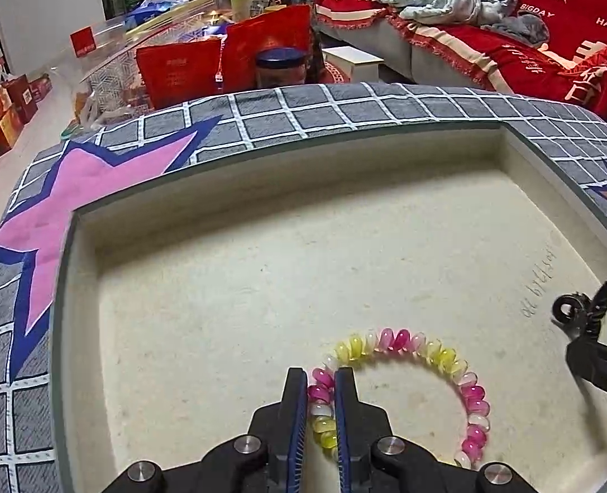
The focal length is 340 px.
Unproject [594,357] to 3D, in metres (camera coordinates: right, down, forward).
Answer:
(0.132, 0.046, 0.109)

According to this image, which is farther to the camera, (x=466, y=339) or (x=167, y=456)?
(x=466, y=339)

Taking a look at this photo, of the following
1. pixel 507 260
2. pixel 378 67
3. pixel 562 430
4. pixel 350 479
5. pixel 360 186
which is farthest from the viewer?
pixel 378 67

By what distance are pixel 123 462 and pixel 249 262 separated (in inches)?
4.30

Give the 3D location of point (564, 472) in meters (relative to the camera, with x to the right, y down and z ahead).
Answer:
(0.112, 0.093, 0.091)

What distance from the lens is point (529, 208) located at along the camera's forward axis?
0.200 metres

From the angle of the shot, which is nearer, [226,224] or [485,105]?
[226,224]

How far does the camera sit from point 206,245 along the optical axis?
176 millimetres

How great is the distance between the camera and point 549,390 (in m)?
0.117

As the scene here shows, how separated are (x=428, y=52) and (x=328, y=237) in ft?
4.465

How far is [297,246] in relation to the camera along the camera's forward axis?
174 millimetres

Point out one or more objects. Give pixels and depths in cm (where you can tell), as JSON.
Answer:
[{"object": "red sofa", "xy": [570, 20]}, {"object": "cream tray", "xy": [263, 255], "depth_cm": 17.1}, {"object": "pink star", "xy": [95, 188], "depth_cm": 22.3}]

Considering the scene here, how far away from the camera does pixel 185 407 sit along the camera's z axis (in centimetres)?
12.1

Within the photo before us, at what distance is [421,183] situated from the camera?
206mm

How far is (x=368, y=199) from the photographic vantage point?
19.5 cm

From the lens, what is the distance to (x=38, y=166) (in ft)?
0.831

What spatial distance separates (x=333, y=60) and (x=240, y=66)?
116.2 centimetres

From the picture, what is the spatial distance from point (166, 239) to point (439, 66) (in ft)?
4.427
